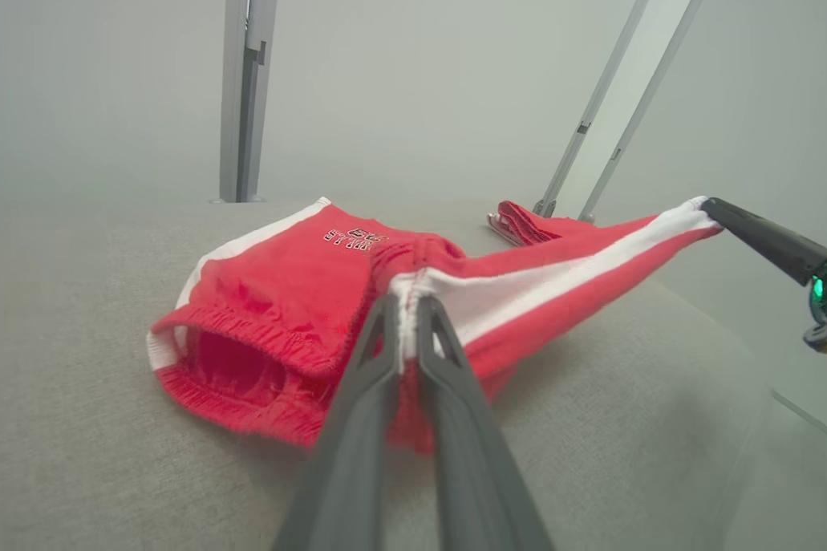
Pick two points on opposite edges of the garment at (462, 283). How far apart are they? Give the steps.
True size ≈ 35.8 cm
Edges: (152, 364), (710, 219)
Size in pixels = √((710 − 152)² + (364 − 219)²) = 577 px
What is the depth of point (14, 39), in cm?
43.5
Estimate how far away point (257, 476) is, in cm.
18.3
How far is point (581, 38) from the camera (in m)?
1.011
